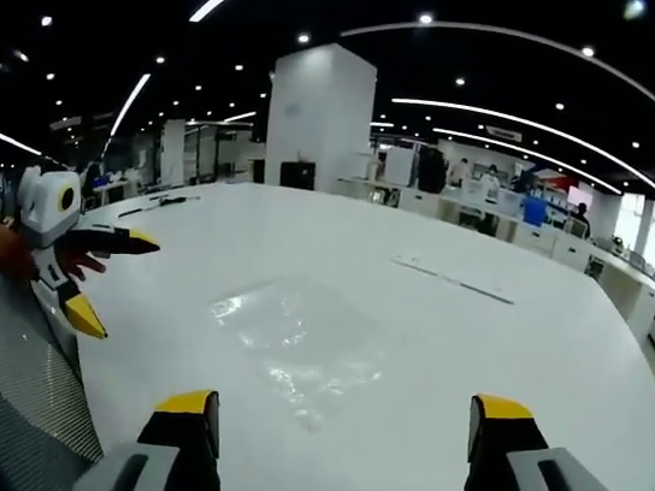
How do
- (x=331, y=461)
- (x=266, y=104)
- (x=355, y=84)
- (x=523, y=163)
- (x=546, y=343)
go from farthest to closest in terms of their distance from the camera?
(x=523, y=163), (x=266, y=104), (x=355, y=84), (x=546, y=343), (x=331, y=461)

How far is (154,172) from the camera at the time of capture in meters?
5.026

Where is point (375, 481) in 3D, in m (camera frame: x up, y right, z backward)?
(-0.174, 0.033, -0.126)

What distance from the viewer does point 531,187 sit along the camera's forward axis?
3.911 m

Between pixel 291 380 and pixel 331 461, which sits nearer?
pixel 331 461

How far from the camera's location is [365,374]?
239 millimetres

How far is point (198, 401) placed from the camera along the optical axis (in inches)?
3.01

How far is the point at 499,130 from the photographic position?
14.305ft

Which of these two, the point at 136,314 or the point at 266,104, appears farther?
the point at 266,104

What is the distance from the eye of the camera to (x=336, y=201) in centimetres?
120.2

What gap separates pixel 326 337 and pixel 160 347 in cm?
20.7

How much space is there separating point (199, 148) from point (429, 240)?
20.711 feet

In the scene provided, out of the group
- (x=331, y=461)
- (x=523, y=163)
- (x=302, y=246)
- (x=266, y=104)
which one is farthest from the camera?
(x=523, y=163)

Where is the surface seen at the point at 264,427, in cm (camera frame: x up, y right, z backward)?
(-15.0, -5.6, -17.0)

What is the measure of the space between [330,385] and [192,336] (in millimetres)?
178

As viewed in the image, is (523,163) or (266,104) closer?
(266,104)

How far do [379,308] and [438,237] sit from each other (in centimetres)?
50.6

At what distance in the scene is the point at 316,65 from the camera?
2.456 meters

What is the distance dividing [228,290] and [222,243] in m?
0.220

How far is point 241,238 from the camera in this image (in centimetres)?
60.2

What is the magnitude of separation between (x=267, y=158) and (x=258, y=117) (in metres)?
0.749

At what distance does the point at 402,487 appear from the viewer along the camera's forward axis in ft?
0.388

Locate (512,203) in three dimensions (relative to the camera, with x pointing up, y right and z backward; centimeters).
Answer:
(44.3, 170.4, -191.2)
